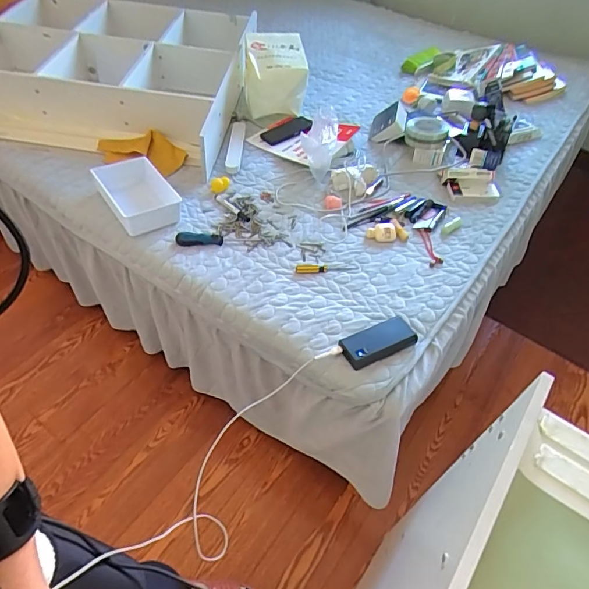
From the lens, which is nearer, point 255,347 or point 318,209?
point 255,347

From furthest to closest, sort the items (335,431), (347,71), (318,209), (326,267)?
1. (347,71)
2. (318,209)
3. (326,267)
4. (335,431)

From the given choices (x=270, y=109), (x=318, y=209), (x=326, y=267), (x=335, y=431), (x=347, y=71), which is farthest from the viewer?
(x=347, y=71)

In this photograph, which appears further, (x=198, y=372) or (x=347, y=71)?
(x=347, y=71)

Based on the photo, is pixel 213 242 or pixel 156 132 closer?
pixel 213 242

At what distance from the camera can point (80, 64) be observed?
1444mm

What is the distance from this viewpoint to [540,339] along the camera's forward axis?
1.585 m

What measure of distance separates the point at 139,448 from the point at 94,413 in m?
0.174

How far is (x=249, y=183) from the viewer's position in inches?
48.91

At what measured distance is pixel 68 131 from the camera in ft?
4.204

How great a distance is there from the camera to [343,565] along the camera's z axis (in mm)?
1046

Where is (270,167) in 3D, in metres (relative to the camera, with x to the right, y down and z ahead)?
(-0.066, -0.357, 1.277)

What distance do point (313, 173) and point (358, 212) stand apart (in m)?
0.182

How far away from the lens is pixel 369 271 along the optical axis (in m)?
1.018

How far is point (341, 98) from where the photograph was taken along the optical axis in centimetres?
159.3

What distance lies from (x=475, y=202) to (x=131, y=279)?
2.952 feet

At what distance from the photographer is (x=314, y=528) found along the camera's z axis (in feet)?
3.578

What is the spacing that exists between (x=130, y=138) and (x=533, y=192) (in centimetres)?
113.2

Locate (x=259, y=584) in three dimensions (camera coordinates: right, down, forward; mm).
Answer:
(-77, 642, 1005)

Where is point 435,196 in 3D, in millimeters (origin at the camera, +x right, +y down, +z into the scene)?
(382, -266, 1231)

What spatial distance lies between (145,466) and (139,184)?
0.714m

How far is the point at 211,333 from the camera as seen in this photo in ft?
3.267

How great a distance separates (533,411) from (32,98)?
4.697 ft
